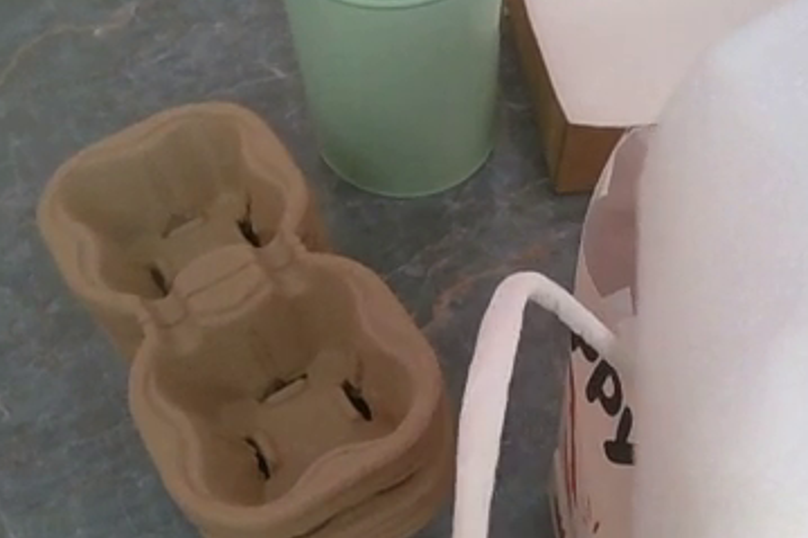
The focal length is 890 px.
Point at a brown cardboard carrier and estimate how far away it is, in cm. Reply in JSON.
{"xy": [286, 383], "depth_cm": 36.8}
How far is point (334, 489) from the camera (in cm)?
29.8
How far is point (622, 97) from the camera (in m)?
0.47
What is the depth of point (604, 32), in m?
0.49
